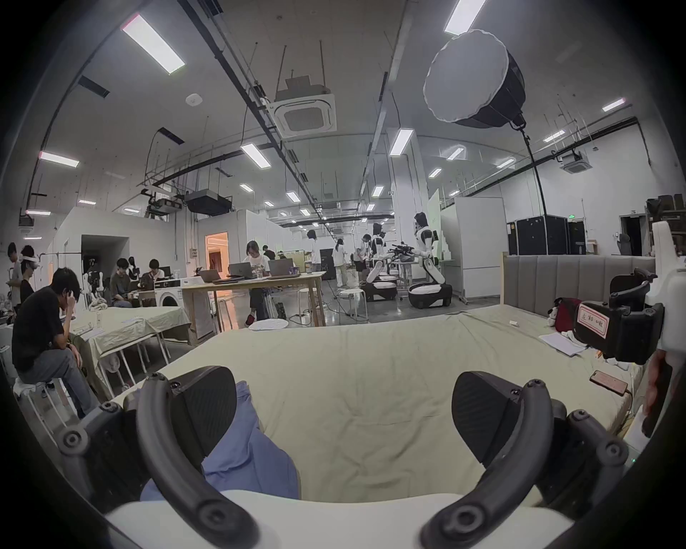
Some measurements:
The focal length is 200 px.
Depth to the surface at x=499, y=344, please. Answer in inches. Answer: 26.1 inches
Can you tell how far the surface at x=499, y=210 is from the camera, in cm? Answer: 273.9 centimeters
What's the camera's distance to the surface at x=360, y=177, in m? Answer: 7.795 meters
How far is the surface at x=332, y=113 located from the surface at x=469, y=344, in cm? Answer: 347.7 centimeters
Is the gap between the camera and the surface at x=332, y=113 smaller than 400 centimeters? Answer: yes
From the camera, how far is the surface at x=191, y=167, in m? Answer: 3.751 meters
